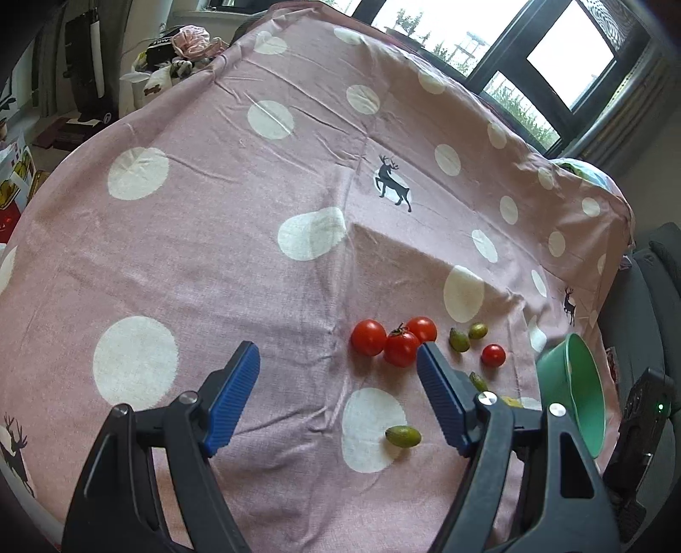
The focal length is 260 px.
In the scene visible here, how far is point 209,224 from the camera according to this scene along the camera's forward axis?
7.88 inches

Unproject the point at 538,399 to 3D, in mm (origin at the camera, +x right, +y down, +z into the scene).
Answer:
(230, 141, 215)

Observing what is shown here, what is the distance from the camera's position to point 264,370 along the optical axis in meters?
0.148

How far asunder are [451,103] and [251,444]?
60.5 cm

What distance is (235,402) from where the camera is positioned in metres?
0.082

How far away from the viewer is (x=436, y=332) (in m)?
0.219

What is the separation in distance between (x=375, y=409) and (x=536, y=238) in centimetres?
58.2

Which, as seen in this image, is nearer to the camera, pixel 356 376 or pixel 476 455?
pixel 476 455

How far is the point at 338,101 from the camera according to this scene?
34.2 cm

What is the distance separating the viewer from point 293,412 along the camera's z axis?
0.432ft

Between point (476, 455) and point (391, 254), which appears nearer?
point (476, 455)

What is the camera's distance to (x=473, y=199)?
443 millimetres

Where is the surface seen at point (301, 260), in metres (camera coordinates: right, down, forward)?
(-0.032, -0.015, 0.213)

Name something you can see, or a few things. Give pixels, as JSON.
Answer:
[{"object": "grey sofa", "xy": [656, 272]}]

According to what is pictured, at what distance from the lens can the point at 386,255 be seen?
9.53 inches

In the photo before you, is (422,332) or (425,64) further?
(425,64)

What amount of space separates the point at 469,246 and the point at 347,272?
0.254 meters

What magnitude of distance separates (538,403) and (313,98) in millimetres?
505
